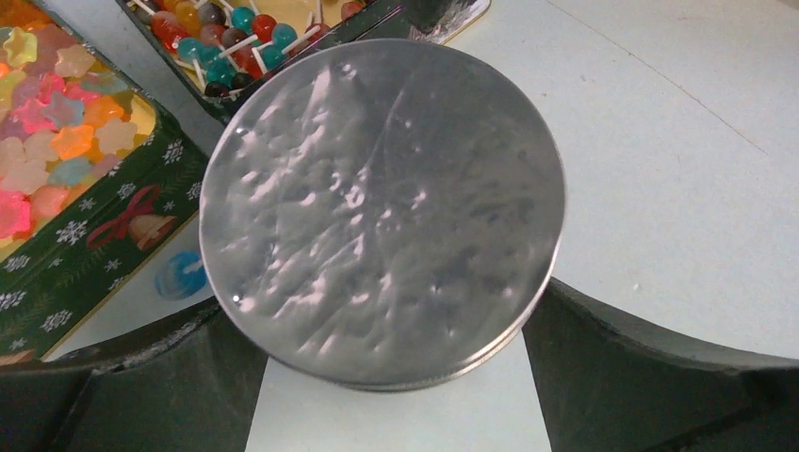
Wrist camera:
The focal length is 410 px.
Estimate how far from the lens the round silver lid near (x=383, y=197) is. 8.6 centimeters
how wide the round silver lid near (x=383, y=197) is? 7.8 centimeters
